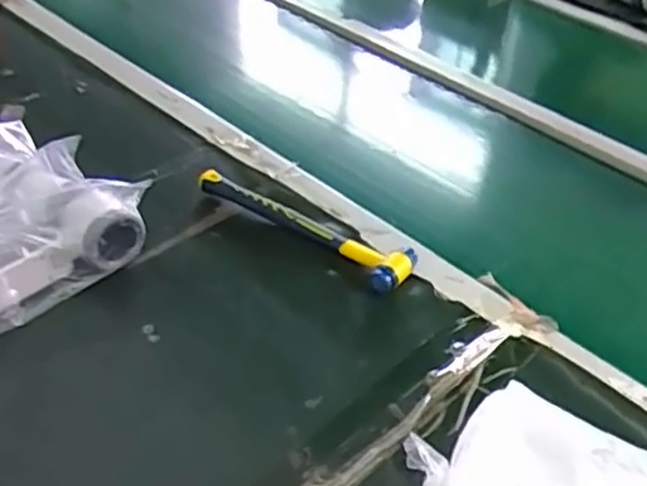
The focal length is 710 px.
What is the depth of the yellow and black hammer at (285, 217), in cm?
70.3
